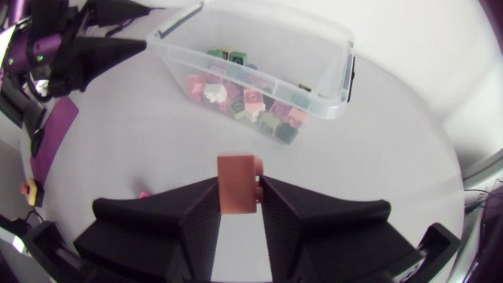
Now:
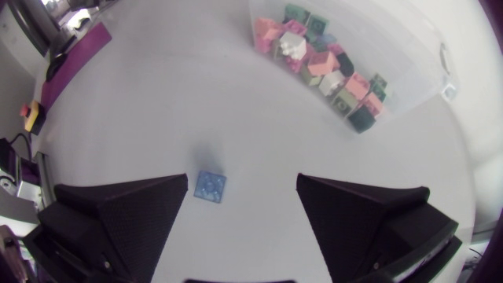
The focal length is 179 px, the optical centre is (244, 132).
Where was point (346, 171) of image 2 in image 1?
[284, 178]
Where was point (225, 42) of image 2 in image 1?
[168, 98]
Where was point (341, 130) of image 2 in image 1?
[272, 147]
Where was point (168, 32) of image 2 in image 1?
[122, 98]
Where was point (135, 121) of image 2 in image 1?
[120, 181]
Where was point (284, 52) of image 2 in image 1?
[211, 100]
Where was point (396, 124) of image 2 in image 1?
[329, 121]
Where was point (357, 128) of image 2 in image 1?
[285, 141]
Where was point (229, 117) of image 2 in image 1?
[183, 163]
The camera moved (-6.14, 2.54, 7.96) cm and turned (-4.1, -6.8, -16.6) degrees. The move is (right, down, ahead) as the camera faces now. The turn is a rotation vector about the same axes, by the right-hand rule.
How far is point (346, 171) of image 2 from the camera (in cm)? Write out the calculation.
In image 1: (284, 178)
Lens distortion: too large to triangulate
Depth by eye ≈ 21.6 cm
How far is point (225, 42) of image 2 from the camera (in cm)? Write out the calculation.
In image 1: (168, 98)
Lens distortion: too large to triangulate
Depth by eye ≈ 30.5 cm
